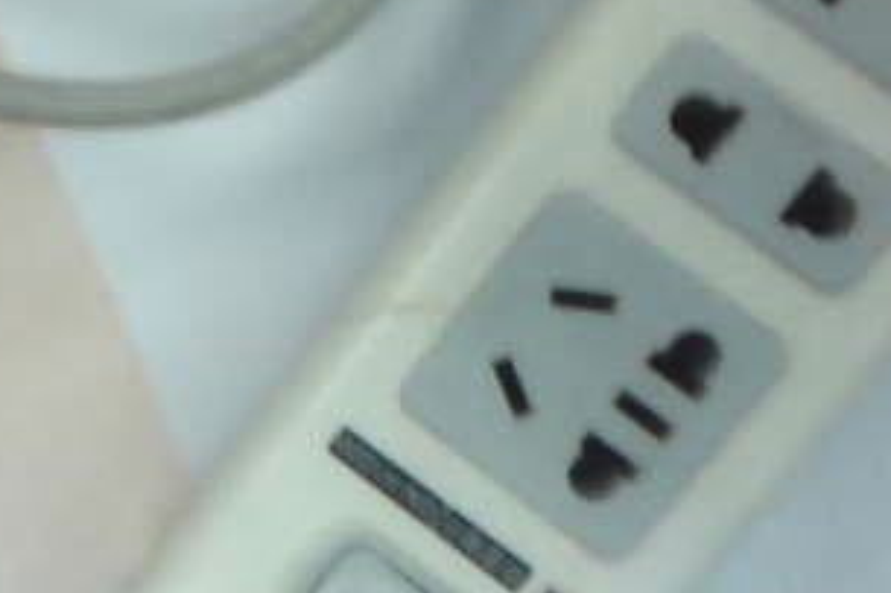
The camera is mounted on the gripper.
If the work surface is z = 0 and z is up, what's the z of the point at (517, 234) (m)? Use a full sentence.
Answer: Measured up from the work surface, the point at (517, 234) is at 0.04 m.
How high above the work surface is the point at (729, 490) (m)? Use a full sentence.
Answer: The point at (729, 490) is 0.03 m above the work surface.
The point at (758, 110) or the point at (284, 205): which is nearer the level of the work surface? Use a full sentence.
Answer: Of the point at (758, 110) and the point at (284, 205), the point at (284, 205) is lower.
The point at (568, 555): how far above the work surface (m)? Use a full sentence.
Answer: Measured up from the work surface, the point at (568, 555) is at 0.04 m.
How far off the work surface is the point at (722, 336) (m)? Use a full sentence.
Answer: Relative to the work surface, the height of the point at (722, 336) is 0.04 m.
